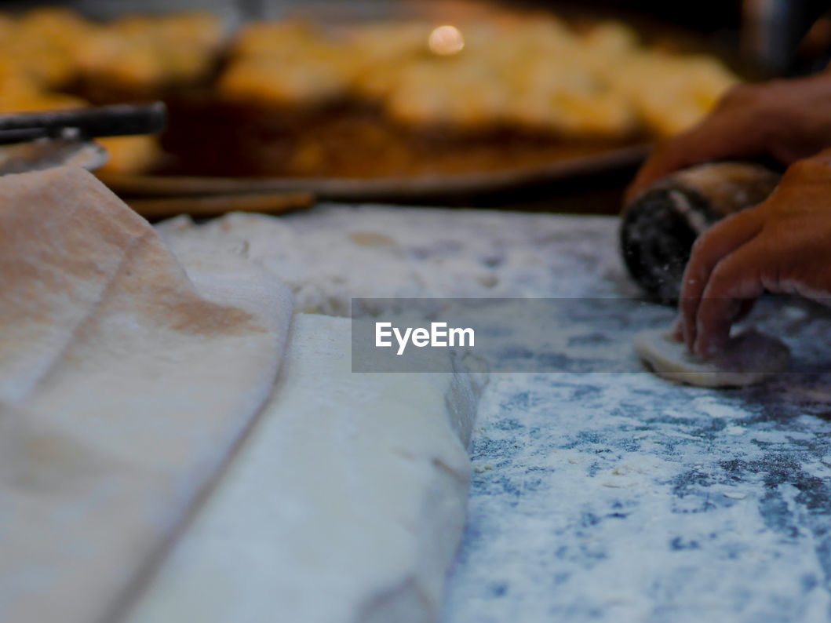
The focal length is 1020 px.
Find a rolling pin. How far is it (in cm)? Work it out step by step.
Location: (685, 219)
Opposite edges: (628, 267), (752, 163)
Apparent span = sqrt((752 - 628)^2 + (267 - 163)^2) = 162 px
Physical span: about 9.9 cm
Depth = focal length * physical span / apparent span = 1020 * 9.9 / 162 = 62.3 cm
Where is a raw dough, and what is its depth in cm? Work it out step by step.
Location: (719, 369)
Opposite edges: (635, 351), (788, 362)
Apparent span = sqrt((788 - 635)^2 + (362 - 351)^2) = 153 px
Physical span: about 8.6 cm
Depth = focal length * physical span / apparent span = 1020 * 8.6 / 153 = 57.3 cm
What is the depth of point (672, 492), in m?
0.473
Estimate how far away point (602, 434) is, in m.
0.518
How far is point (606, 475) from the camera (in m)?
0.484
